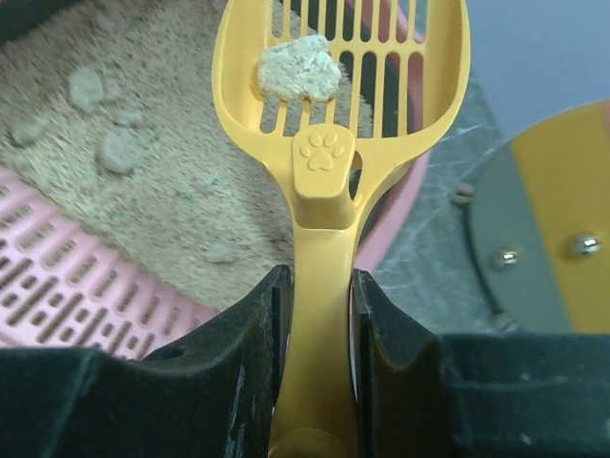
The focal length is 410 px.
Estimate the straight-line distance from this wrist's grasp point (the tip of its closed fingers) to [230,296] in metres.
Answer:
0.159

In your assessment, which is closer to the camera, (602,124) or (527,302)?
(602,124)

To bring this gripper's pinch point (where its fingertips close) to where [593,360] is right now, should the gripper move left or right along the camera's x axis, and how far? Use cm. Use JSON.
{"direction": "right", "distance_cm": 1.7}

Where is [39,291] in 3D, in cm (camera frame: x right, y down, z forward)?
(-11.5, 2.7, 18.9)

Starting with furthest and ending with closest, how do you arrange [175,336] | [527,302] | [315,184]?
1. [527,302]
2. [175,336]
3. [315,184]

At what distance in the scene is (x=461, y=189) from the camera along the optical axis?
17.89 inches

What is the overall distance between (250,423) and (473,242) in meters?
0.410

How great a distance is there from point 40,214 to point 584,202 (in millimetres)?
388

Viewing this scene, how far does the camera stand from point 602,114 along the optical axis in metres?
0.314

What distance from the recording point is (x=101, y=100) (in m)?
0.266

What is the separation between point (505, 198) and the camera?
39.5 centimetres

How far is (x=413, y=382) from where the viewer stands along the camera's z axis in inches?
1.77

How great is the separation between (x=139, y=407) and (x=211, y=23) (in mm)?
350

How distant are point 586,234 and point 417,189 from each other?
0.182 metres

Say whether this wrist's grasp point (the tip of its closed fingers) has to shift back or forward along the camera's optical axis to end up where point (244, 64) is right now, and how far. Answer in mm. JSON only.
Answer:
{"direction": "forward", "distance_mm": 34}

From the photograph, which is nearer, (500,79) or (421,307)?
(421,307)

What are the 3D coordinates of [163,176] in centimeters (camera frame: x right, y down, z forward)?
(-9.4, -3.6, 28.6)

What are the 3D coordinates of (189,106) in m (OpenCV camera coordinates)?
(-0.085, -0.091, 0.314)

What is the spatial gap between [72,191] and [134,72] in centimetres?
9.0

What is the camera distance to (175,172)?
0.952 feet

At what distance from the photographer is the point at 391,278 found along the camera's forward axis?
394 mm

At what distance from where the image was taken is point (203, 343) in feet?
0.273

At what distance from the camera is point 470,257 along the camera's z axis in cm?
46.3

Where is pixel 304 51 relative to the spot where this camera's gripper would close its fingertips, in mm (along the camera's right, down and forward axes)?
(-7, -98, 36)

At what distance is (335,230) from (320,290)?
20 mm

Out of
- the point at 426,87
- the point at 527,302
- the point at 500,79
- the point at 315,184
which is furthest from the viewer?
the point at 500,79

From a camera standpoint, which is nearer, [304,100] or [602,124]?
[304,100]
